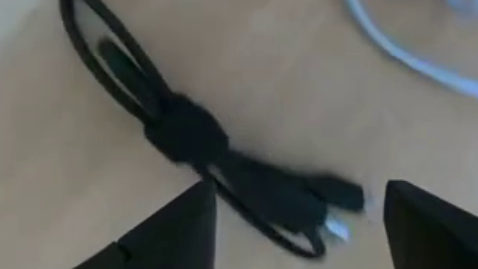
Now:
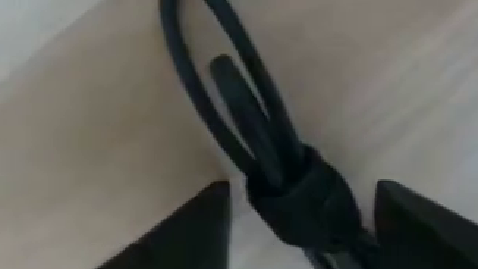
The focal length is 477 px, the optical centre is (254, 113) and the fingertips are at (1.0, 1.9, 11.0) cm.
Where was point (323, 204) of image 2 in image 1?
[199, 127]
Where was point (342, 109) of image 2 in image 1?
[212, 71]
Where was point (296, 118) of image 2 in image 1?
[169, 75]
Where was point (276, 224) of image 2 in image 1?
[164, 149]
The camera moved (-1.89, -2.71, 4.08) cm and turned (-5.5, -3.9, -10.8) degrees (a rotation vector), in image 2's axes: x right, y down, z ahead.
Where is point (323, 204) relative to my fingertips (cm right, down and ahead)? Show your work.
Match in image 1: (199, 127)
Lens distortion: small
Without the rotation = (199, 127) rotated by (5.5, 3.9, 10.8) degrees = (234, 74)
Disparity in y = 74 - 204 = -130 px
Pixels from centre = 74 - 113 = -39 px
Depth = (focal length * move down - pixels from centre * move ahead) / disparity = (477 * (-2.71) - (-39) * 4.08) / (-130) = (-1292.67 - (-159.12)) / (-130) = -1133.55 / (-130) = 8.7 cm
Right of the camera = (x - centre x) * depth / focal length = (323 - 254) * 8.7 / 477 = 1.3 cm
Down from the camera = (y - centre y) * depth / focal length = (204 - 113) * 8.7 / 477 = 1.7 cm
Offset = (right, down, depth) - fingertips = (1.3, 1.7, 8.7) - (1.0, 1.9, 11.0) = (0.3, -0.2, -2.3) cm
Would closing now pinch that exact spot? yes
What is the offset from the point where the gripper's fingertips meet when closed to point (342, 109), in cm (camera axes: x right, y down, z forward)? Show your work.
Match in image 1: (212, 71)
Lens distortion: small
Without the rotation = (212, 71) rotated by (5.5, 3.9, 10.8) degrees = (257, 21)
Disparity in y = 21 - 109 = -88 px
Pixels from centre = 21 - 113 = -92 px
Depth = (focal length * move down - pixels from centre * move ahead) / disparity = (477 * (-2.71) - (-92) * 4.08) / (-88) = (-1292.67 - (-375.36)) / (-88) = -917.31 / (-88) = 10.4 cm
Right of the camera = (x - centre x) * depth / focal length = (342 - 254) * 10.4 / 477 = 1.9 cm
Down from the camera = (y - centre y) * depth / focal length = (109 - 113) * 10.4 / 477 = -0.1 cm
Offset = (right, down, depth) - fingertips = (1.9, -0.1, 10.4) - (1.0, 1.9, 11.0) = (0.9, -2.0, -0.6) cm
Would closing now pinch that exact spot? no
